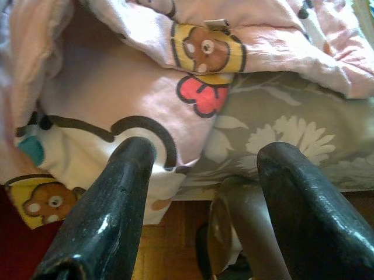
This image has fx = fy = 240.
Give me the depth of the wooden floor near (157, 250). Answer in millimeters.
It's about 639 mm away.
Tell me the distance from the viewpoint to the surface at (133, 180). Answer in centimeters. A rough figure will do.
7 cm or so.
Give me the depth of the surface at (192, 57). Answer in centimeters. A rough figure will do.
That's 23 cm.
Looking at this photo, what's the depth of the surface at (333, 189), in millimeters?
Maybe 65 mm.
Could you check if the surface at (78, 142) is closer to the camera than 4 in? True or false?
False
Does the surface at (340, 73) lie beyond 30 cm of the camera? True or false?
False
